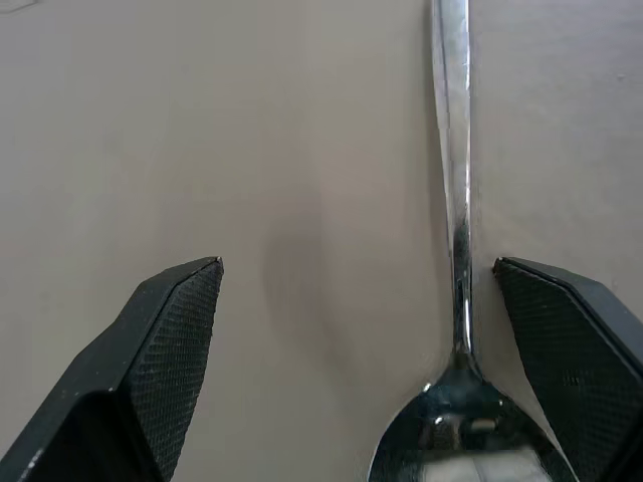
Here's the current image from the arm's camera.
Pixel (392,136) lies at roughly 11.5 cm from the camera.
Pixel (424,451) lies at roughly 9.0 cm from the camera.
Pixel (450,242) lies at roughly 10.2 cm from the camera.
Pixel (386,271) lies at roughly 10.9 cm from the camera.
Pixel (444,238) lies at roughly 10.7 cm from the camera.
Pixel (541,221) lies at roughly 10.1 cm from the camera.
